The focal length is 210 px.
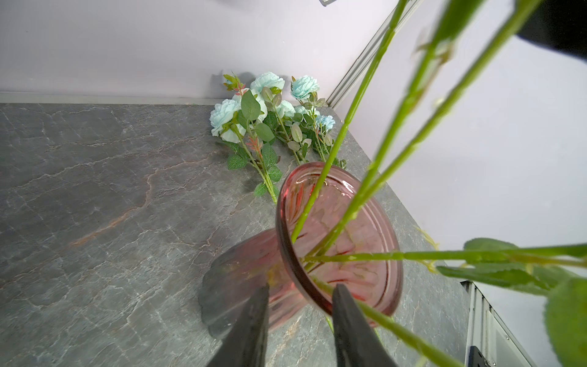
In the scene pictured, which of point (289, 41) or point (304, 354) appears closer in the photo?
point (304, 354)

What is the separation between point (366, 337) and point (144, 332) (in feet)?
0.82

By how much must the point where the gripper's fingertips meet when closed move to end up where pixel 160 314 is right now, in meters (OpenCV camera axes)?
(-0.147, 0.086, 0.129)

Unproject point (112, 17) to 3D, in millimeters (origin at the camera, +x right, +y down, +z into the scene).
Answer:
(-253, -214, 284)

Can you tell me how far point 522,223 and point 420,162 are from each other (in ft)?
0.87

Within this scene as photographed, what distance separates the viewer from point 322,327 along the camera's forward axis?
312mm

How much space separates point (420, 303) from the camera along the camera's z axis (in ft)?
1.50

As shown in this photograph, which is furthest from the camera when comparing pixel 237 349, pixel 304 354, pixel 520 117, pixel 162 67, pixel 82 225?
pixel 520 117

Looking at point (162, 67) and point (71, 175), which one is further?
point (162, 67)

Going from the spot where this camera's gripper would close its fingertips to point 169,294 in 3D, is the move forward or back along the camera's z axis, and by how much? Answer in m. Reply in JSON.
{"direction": "forward", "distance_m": 0.141}

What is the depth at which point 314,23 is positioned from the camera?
1.640 ft

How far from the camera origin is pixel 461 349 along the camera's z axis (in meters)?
0.45

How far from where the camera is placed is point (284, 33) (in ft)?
1.57

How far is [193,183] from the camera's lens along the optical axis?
32.2 centimetres

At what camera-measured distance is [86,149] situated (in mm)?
267

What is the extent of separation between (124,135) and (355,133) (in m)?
0.65

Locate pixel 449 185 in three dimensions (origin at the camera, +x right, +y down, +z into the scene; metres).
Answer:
(0.445, 0.010, 0.588)

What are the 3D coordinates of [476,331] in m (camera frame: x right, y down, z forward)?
(0.456, 0.352, 0.511)

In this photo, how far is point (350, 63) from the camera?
70.0 cm

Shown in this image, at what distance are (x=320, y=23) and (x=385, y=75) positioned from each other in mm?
259

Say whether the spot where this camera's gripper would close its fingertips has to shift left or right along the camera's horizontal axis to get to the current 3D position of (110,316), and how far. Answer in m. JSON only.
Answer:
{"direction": "left", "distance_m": 0.184}

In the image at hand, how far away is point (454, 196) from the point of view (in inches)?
23.09

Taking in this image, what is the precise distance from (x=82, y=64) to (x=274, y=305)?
0.41 meters

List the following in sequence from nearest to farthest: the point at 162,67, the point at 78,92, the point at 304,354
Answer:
the point at 304,354 < the point at 78,92 < the point at 162,67

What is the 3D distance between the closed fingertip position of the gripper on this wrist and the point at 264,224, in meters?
0.26

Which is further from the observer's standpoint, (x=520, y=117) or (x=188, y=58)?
(x=520, y=117)

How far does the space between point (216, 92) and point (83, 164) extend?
0.980 ft
